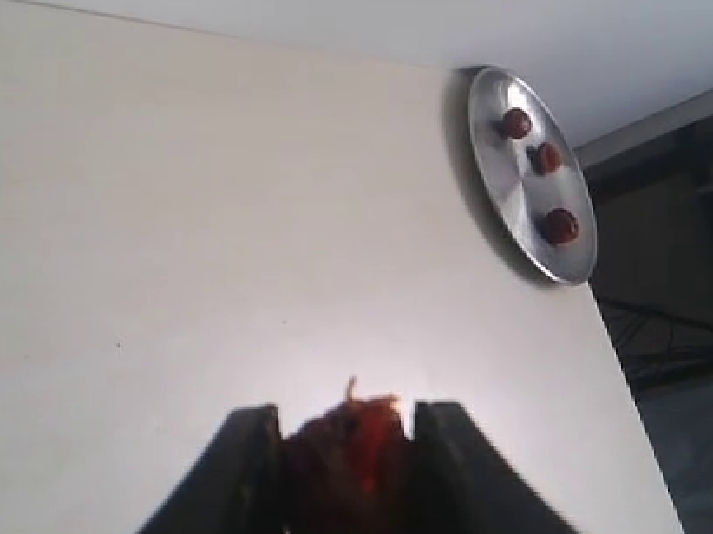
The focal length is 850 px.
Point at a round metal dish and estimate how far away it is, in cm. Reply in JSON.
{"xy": [521, 193], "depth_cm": 73.5}
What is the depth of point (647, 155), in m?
2.248
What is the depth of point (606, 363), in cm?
75.2
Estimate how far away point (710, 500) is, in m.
1.929
